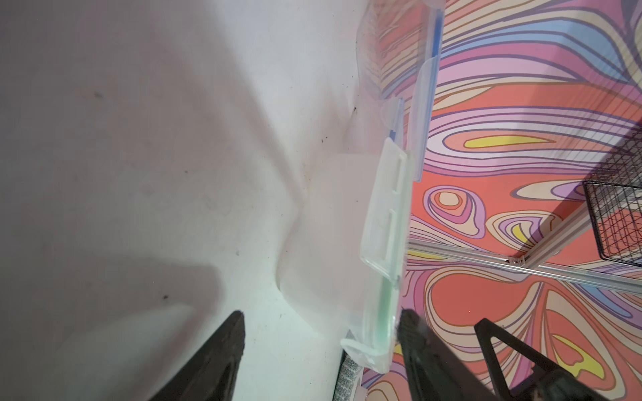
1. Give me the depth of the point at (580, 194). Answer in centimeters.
49.5 cm
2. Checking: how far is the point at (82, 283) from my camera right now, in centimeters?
5.7 cm
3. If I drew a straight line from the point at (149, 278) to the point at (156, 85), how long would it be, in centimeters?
5.7 cm
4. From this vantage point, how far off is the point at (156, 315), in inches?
3.0 in
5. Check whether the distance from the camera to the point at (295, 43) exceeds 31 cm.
no
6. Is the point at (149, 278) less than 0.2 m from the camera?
yes
